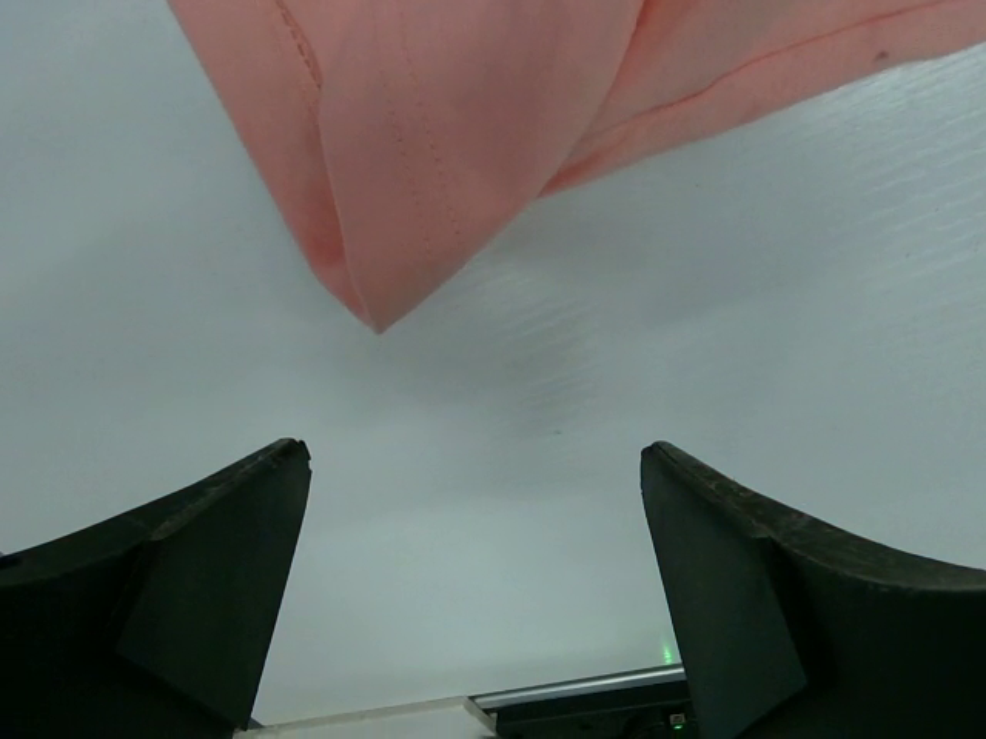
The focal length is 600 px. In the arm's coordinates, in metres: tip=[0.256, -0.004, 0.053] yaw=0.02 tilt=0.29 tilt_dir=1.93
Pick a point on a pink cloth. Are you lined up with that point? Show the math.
Pink cloth: pixel (402, 123)
Going straight down, the gripper lands at: (491, 352)
Offset right in the image: about -0.016 m
Offset up in the image: about 0.069 m
Image right, in the arm's axes = (cos(yaw), sin(yaw)) = (cos(0.02), sin(0.02)) = (1.000, 0.020)
Image up, in the arm's axes = (-sin(yaw), cos(yaw)) = (-0.020, 1.000)
Move = offset right * image right + offset up * image up = -0.016 * (1.000, 0.020) + 0.069 * (-0.020, 1.000) = (-0.017, 0.069) m
Goal = tip + move = (0.256, -0.004) + (-0.017, 0.069) = (0.239, 0.065) m
Length of the move = sqrt((-0.017)^2 + 0.069^2) = 0.071 m
Lined up (within 0.02 m)? 0.071 >= 0.02, so no
